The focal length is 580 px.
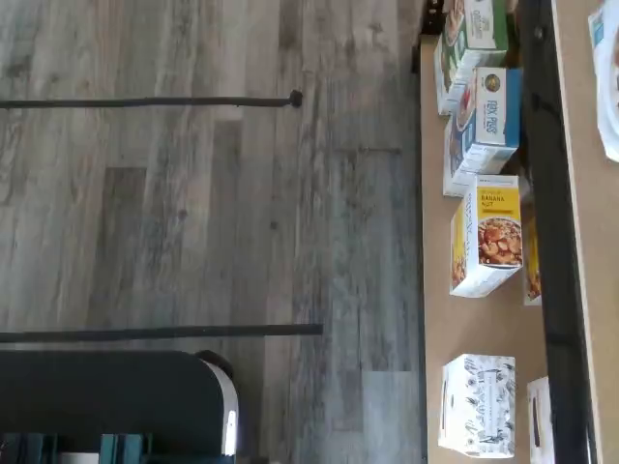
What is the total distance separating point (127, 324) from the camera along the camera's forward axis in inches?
40.90

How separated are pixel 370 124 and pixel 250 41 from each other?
0.998 feet

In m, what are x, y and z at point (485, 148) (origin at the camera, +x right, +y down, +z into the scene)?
(0.231, -0.130, 0.809)

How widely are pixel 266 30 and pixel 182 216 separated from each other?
0.422 metres

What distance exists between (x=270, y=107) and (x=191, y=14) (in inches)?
10.74

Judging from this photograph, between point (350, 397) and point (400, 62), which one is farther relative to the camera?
point (400, 62)

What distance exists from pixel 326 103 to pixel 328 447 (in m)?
0.630

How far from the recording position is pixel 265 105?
113.8 centimetres

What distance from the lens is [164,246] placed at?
107.0 centimetres

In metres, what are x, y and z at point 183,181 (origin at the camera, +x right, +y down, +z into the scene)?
(-0.253, -0.115, 1.098)

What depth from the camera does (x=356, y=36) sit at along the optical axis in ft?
3.873

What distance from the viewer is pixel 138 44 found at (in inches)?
46.70

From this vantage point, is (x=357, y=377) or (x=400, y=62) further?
(x=400, y=62)

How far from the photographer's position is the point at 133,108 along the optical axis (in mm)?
1144

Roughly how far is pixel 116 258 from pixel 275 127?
15.14 inches

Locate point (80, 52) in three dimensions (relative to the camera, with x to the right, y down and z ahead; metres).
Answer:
(-0.479, -0.383, 1.186)

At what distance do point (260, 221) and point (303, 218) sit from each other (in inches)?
3.10

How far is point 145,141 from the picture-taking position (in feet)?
3.691

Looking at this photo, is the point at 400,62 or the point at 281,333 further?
the point at 400,62

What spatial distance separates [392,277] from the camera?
3.387 ft

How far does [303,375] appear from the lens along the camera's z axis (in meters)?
0.996
